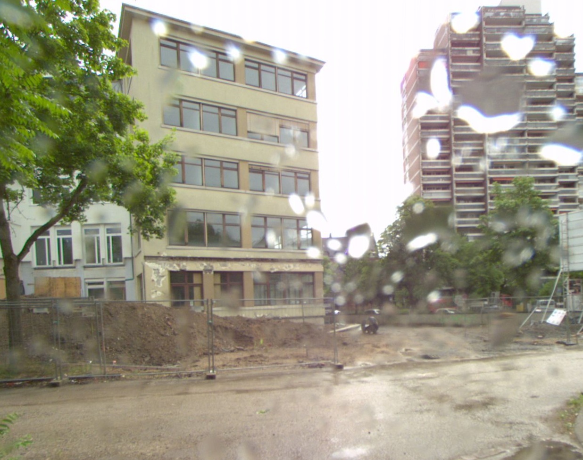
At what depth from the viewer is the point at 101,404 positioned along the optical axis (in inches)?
331

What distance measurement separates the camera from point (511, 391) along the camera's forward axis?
281 inches

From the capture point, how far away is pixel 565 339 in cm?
1551

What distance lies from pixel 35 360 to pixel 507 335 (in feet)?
59.3

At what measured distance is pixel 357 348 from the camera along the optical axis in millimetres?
16258

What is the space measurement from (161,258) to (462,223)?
61437mm

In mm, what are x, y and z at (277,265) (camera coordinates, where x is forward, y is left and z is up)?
(32569, 978, -2717)

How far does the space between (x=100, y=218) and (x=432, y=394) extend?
3266 cm

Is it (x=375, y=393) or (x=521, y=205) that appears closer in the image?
(x=375, y=393)

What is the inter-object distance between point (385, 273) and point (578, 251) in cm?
2026

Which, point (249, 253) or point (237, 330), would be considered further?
point (249, 253)

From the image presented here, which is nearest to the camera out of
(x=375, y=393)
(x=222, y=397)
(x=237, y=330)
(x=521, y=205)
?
(x=375, y=393)

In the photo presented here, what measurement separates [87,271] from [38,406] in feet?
92.7

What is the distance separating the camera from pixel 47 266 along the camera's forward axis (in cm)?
3476

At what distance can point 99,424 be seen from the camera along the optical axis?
6775 mm

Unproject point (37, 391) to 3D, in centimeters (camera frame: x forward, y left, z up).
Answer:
(990, 587, -376)

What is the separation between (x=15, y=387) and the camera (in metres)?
10.1

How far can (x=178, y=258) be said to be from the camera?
2974 centimetres

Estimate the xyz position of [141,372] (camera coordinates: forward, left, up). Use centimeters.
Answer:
(1151, 409, -387)

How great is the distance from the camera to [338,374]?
10.3m

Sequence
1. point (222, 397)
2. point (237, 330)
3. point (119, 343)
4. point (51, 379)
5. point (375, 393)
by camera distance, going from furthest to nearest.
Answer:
point (237, 330)
point (119, 343)
point (51, 379)
point (222, 397)
point (375, 393)

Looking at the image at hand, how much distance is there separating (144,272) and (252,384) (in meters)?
21.4

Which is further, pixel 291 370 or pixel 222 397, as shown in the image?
pixel 291 370
